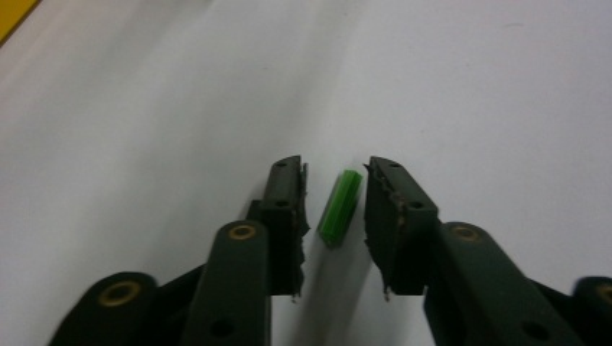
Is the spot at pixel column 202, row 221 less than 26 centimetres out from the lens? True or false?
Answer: True.
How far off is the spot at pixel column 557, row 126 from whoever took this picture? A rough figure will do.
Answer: Depth: 12 centimetres.
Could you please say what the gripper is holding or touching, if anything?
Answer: The gripper doesn't appear to be gripping anything yet, as its open jaws are on either side of a small green piece.
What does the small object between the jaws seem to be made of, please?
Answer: Possibly plastic
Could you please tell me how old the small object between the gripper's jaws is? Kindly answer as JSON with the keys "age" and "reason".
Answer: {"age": null, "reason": "The age of the object can't be told from a photo."}
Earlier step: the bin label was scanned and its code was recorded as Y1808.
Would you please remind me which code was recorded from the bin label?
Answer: The code recorded from the bin label was Y1808.
